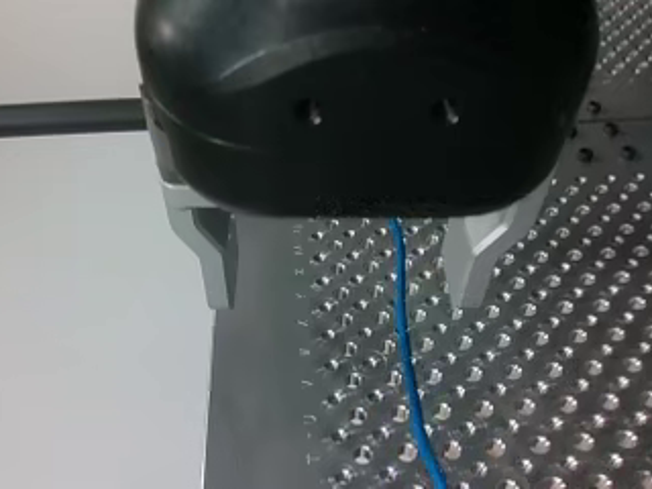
What's the depth to the spot at <369, 406> in mm? Leave out the unit.
299
Where along the depth axis is the spot at <577, 298>, counting from the camera in mm? Leave out the unit.
350
what is distance of the spot at <294, 390> to the camera
Answer in mm. Leave out the unit.
307
Is the spot at <534, 353> out past 700 mm from the camera?
No
Tell me how much more distant the spot at <614, 157> is than the spot at <567, 445>. Answer in mm. Leave out the unit.
162
